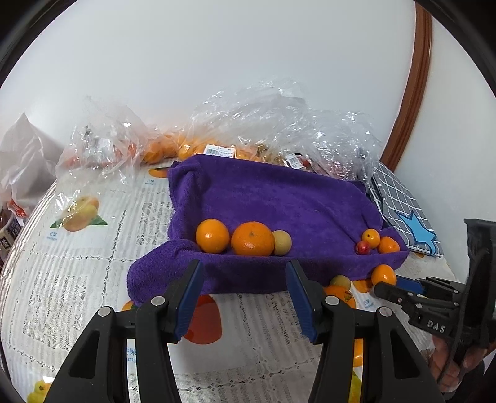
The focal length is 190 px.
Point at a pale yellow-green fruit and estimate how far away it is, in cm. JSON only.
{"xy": [340, 280], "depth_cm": 17.2}
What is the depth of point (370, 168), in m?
0.373
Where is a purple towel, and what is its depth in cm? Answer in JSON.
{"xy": [324, 213], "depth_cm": 29.9}
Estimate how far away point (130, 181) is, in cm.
25.3
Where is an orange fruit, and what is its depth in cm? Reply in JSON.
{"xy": [252, 238], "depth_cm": 17.6}
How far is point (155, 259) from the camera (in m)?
0.132
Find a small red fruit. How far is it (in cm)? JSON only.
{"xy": [362, 248], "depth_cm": 22.4}
